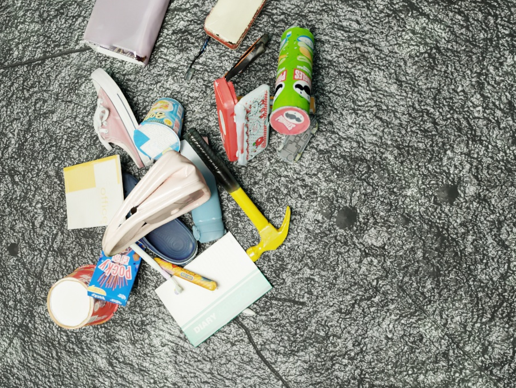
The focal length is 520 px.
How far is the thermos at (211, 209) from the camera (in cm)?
109.4
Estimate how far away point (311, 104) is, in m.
1.040
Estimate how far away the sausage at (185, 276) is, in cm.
109.5
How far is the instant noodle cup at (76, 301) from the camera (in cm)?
113.4
